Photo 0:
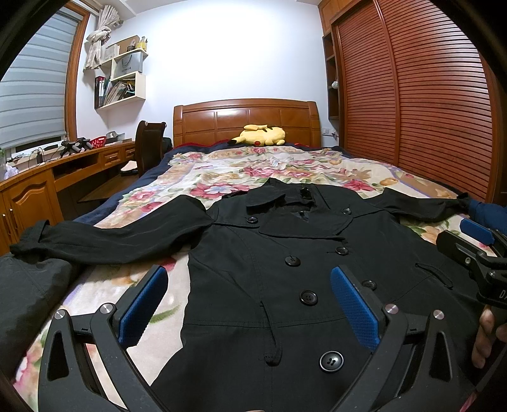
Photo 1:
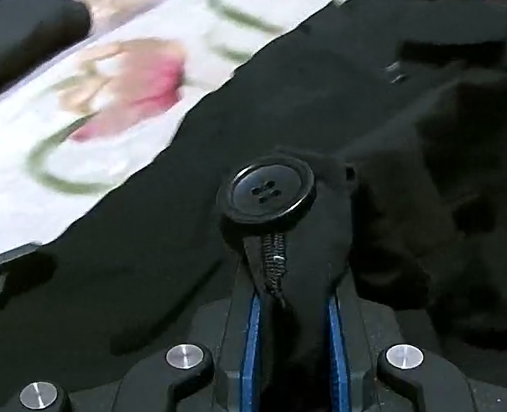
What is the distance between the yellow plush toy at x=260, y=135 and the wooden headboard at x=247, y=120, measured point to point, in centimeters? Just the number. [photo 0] 24.9
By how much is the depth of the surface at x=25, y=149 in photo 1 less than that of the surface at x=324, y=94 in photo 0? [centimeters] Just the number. 120.9
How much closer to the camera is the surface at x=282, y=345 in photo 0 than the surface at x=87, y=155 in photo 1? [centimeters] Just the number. 24.6
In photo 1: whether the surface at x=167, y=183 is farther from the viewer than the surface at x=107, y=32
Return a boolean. false
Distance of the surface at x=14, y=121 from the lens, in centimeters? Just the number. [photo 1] 42.9
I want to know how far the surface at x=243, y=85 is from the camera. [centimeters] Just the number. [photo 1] 42.6
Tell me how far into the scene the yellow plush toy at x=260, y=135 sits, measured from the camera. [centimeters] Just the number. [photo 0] 150.1
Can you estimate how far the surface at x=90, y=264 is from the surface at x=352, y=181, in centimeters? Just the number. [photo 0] 79.8
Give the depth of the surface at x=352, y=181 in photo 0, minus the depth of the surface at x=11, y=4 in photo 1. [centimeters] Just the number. 15.3
